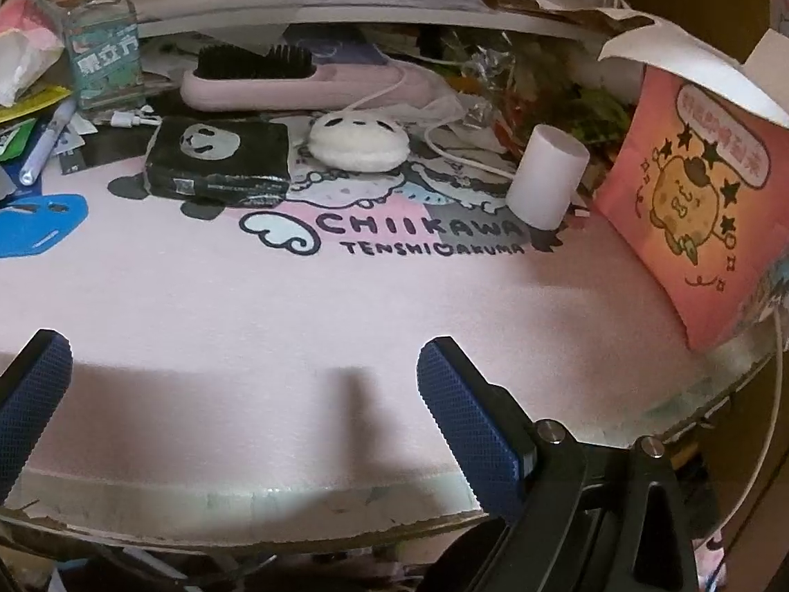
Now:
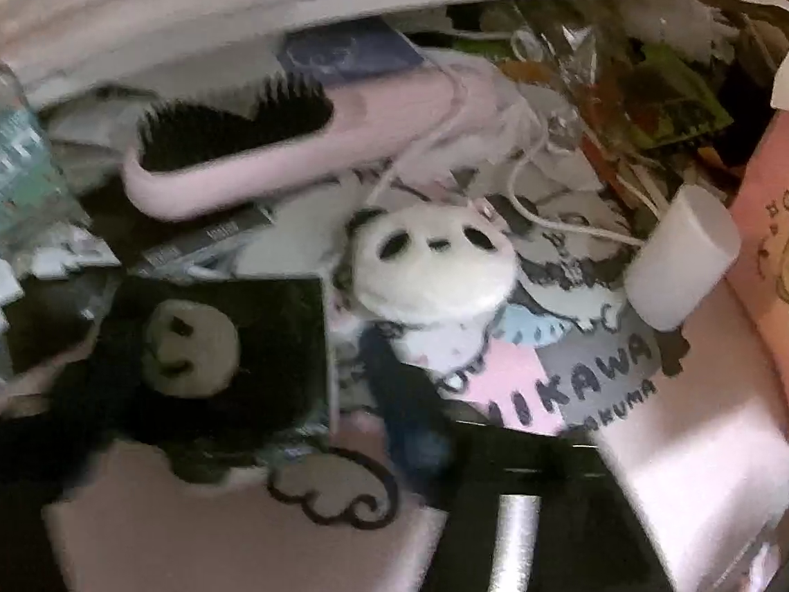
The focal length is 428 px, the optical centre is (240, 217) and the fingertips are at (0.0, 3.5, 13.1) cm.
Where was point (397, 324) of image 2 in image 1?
[333, 173]
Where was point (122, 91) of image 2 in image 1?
[180, 50]
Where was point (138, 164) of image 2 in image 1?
[192, 74]
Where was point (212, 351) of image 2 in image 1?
[224, 142]
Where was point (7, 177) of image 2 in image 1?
[111, 62]
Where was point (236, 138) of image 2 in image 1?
[254, 68]
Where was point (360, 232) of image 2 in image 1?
[316, 120]
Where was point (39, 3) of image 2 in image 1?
out of view
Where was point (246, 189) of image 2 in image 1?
[254, 102]
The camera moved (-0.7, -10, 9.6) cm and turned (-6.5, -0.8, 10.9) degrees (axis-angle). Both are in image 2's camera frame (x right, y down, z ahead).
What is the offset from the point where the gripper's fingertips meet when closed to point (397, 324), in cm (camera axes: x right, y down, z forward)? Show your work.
In image 1: (333, 173)
Lens distortion: small
Without the rotation = (333, 173) rotated by (6.5, 0.8, -10.9) degrees = (326, 105)
Disparity in y = 105 − 324 = -219 px
Pixels from centre = 105 − 217 = -112 px
Depth = (focal length × move down − pixels from centre × move ahead) / disparity = (428 × (-10) − (-112) × 9.6) / (-219) = (-4280 − (-1075.2)) / (-219) = -3204.8 / (-219) = 14.6 cm
Right of the camera ≈ 5.8 cm
Down from the camera ≈ 3.9 cm
Offset = (right, down, depth) − fingertips = (5.8, 3.9, 14.6) − (0.0, 3.5, 13.1) = (5.8, 0.4, 1.5) cm
Between the fingers? no
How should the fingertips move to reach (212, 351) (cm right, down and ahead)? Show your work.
In image 1: (224, 142)
Lens distortion: small
Without the rotation = (224, 142) rotated by (6.5, 0.8, -10.9) degrees = (211, 95)
Disparity in y = 95 − 351 = -256 px
Pixels from centre = 95 − 217 = -122 px
Depth = (focal length × move down − pixels from centre × move ahead) / disparity = (428 × (-10) − (-122) × 9.6) / (-256) = (-4280 − (-1171.2)) / (-256) = -3108.8 / (-256) = 12.1 cm
Right of the camera = (x − centre x) × depth / focal length = (212 − 240) × 12.1 / 428 = -0.8 cm
Down from the camera = (y − centre y) × depth / focal length = (351 − 217) × 12.1 / 428 = 3.8 cm
Offset = (right, down, depth) − fingertips = (-0.8, 3.8, 12.1) − (0.0, 3.5, 13.1) = (-0.8, 0.3, -1.0) cm
Between the fingers? yes
